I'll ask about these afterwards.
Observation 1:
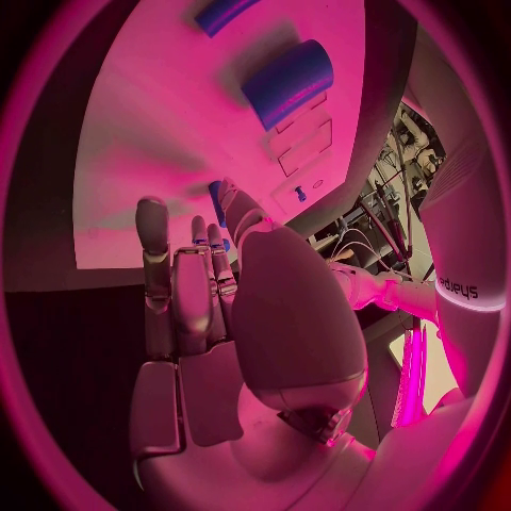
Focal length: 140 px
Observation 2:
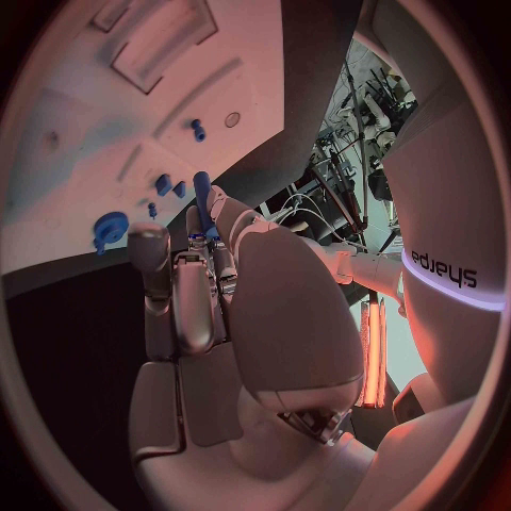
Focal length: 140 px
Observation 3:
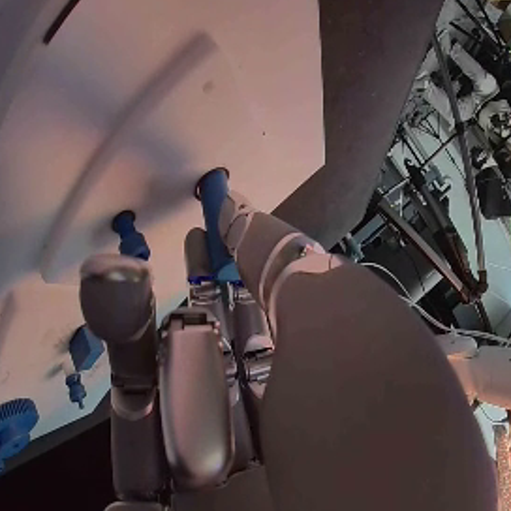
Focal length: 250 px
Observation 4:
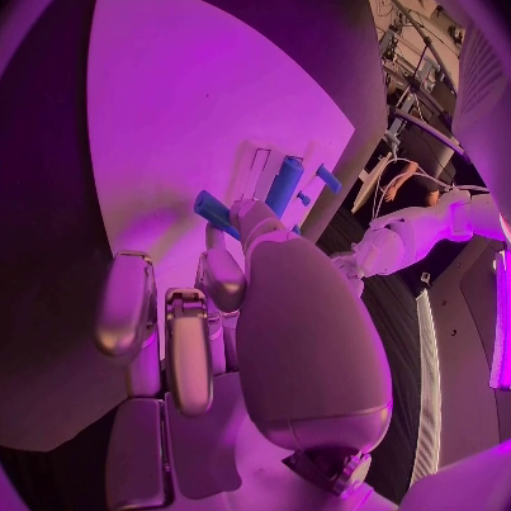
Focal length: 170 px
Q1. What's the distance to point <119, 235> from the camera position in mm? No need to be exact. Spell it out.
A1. ninety-six millimetres

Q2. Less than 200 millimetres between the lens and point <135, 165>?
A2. yes

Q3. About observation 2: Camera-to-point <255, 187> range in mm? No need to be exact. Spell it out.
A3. four hundred fifty millimetres

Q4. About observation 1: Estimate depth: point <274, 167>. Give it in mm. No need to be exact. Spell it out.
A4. one hundred seventy-two millimetres

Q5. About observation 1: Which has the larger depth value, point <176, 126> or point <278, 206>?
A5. point <278, 206>

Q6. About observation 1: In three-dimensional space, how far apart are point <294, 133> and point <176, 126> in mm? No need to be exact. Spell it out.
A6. one hundred five millimetres

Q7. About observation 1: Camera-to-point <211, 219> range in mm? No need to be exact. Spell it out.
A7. two hundred six millimetres

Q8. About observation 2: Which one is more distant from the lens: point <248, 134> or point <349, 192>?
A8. point <349, 192>

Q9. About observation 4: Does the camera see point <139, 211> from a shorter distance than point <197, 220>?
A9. yes

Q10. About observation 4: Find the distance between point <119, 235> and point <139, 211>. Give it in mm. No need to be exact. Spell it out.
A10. twenty millimetres

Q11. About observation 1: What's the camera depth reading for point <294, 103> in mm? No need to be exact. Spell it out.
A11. seventy-three millimetres

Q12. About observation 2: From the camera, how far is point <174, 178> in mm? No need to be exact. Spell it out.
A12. one hundred ninety-two millimetres

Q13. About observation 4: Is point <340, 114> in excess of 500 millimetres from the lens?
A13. no

